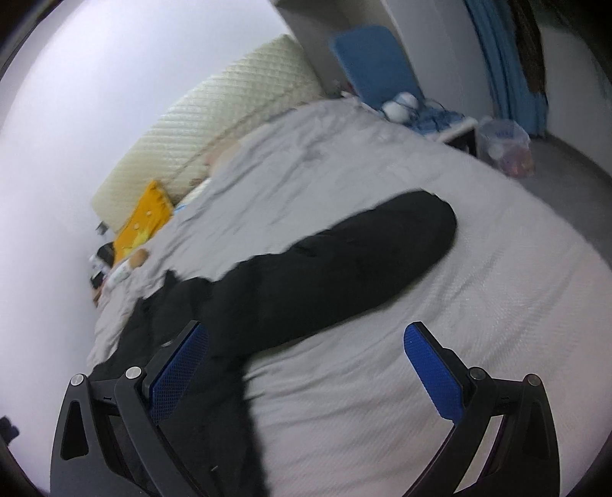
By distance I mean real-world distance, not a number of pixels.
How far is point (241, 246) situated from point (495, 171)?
626mm

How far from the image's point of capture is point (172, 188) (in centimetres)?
124.6

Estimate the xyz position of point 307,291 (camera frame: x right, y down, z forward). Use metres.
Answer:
(0.006, 0.053, 0.318)

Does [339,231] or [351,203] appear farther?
[351,203]

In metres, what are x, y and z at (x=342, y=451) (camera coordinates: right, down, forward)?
(0.047, 0.240, 0.204)

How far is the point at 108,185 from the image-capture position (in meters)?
1.098

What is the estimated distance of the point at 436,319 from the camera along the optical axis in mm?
259

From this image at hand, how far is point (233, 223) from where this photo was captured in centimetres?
68.5

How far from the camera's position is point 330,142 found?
718 mm

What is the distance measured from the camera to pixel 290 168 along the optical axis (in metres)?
0.719

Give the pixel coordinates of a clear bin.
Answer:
(504, 140)

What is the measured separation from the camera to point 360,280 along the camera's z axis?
1.007 ft

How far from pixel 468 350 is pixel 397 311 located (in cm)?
11.4

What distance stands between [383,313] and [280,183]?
519 mm

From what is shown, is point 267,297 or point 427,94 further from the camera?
point 427,94

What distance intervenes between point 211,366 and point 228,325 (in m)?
0.083

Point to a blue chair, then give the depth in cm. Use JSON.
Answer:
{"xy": [374, 65], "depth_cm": 74.5}

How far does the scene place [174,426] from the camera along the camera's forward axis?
11.10 inches

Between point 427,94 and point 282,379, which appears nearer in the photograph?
point 282,379
